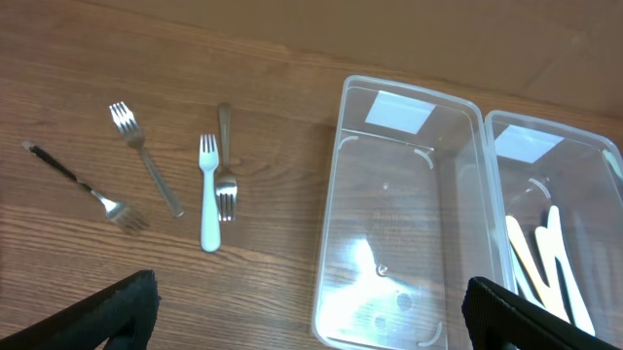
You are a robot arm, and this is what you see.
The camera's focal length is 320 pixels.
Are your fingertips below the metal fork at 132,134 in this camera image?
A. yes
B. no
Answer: A
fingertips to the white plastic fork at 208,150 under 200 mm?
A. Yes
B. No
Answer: B
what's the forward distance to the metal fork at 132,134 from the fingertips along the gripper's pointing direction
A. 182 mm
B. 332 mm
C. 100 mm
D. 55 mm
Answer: B
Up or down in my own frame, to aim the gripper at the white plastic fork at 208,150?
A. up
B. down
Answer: B
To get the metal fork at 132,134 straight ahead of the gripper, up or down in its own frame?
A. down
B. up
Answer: A
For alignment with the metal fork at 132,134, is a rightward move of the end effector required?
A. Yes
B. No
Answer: B
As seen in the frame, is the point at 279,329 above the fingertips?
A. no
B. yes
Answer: A
